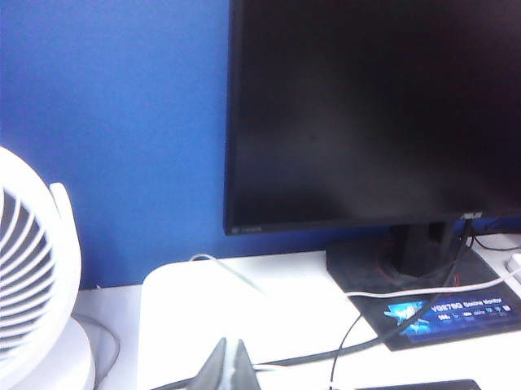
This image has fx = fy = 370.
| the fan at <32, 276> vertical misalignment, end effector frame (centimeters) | down by 11.4 |
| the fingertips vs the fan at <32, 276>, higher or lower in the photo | lower |
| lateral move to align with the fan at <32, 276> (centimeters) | left by 17.3 |
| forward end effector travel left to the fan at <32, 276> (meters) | 0.154 |
